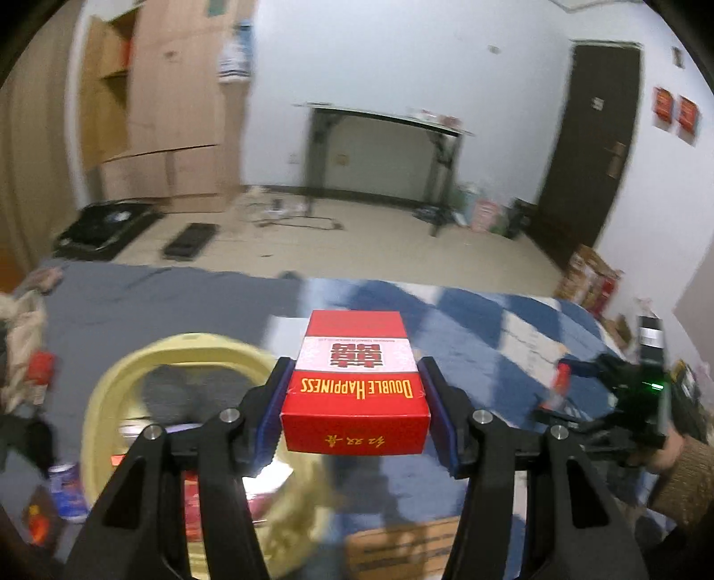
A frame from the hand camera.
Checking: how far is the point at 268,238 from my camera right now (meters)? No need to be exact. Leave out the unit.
1.46
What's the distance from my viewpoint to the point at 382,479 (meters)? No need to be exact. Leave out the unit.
0.23
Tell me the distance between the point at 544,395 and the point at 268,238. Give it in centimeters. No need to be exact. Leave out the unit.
145
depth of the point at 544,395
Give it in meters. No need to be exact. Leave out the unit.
0.31
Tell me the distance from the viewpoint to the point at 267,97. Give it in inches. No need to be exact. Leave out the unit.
60
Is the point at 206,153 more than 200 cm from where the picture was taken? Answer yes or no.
No
